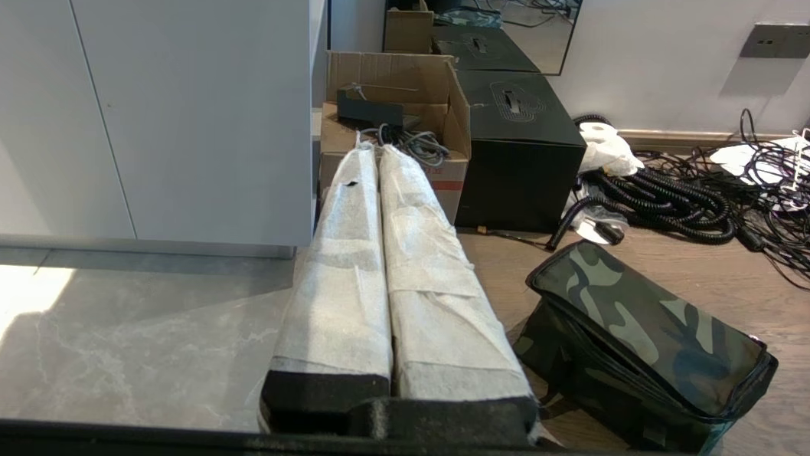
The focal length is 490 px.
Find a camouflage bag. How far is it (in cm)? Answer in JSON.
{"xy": [663, 372], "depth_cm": 70.0}
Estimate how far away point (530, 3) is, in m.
1.258
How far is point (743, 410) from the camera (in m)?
0.670
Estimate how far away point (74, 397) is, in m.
0.810
